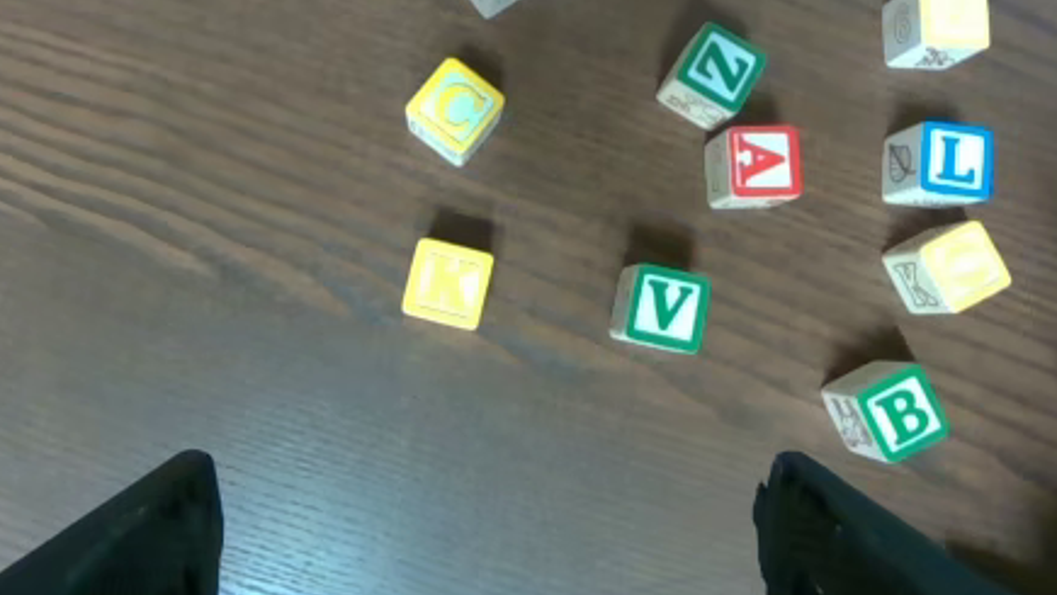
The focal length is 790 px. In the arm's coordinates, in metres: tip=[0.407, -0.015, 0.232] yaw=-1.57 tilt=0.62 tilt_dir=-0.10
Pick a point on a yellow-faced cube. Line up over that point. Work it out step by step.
Yellow-faced cube: pixel (448, 275)
Going straight down, the gripper lands at: (439, 390)
Offset right in the picture ≈ 0.002 m
Offset up in the picture ≈ 0.046 m
Picture right, in the arm's axes = (cos(yaw), sin(yaw)) = (cos(-1.57), sin(-1.57)) = (0.001, -1.000)
Picture up, in the arm's axes = (-sin(yaw), cos(yaw)) = (1.000, 0.001)
Move = offset right × picture right + offset up × picture up = 0.002 × (0.001, -1.000) + 0.046 × (1.000, 0.001) = (0.046, -0.002) m
Target = tip + move = (0.407, -0.015) + (0.046, -0.002) = (0.453, -0.017) m
Distance to move = √(0.046² + (-0.002)²) = 0.046 m
Lined up already (within 0.02 m)? 0.046 ≥ 0.02, so no
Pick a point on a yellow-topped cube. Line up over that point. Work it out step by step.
Yellow-topped cube: pixel (946, 265)
Going straight down, the gripper lands at: (439, 390)
Offset right in the picture ≈ 0.203 m
Offset up in the picture ≈ 0.052 m
Picture right, in the arm's axes = (cos(yaw), sin(yaw)) = (cos(-1.57), sin(-1.57)) = (0.001, -1.000)
Picture up, in the arm's axes = (-sin(yaw), cos(yaw)) = (1.000, 0.001)
Move = offset right × picture right + offset up × picture up = 0.203 × (0.001, -1.000) + 0.052 × (1.000, 0.001) = (0.052, -0.203) m
Target = tip + move = (0.407, -0.015) + (0.052, -0.203) = (0.459, -0.218) m
Distance to move = √(0.052² + (-0.203)²) = 0.210 m
Lined up already (within 0.02 m)? 0.210 ≥ 0.02, so no
